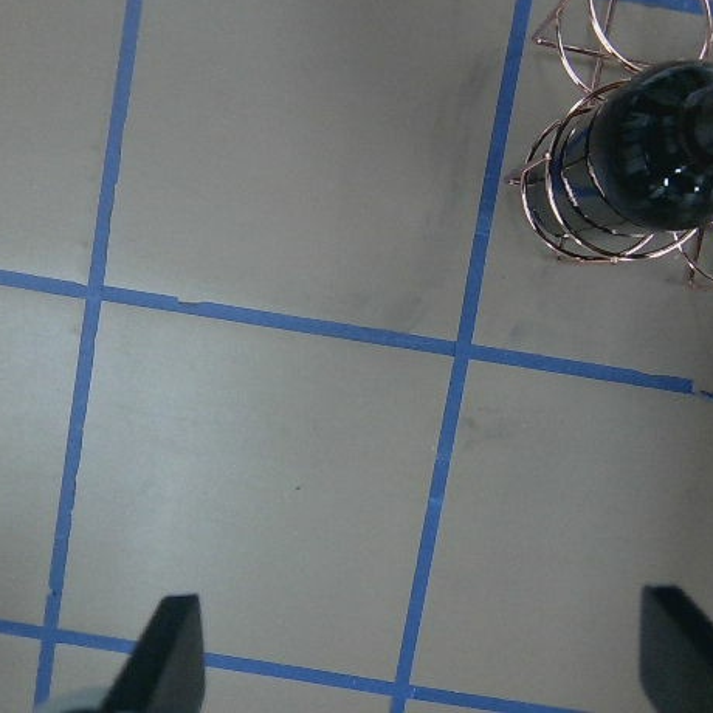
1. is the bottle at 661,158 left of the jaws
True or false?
False.
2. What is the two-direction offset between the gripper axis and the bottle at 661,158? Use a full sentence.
To center the bottle at 661,158 on the tool axis, the gripper moves 10.8 centimetres right and 12.0 centimetres up.
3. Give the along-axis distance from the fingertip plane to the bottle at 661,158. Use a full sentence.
Along where the gripper points, the separation between its tips and the bottle at 661,158 is 14.1 centimetres.
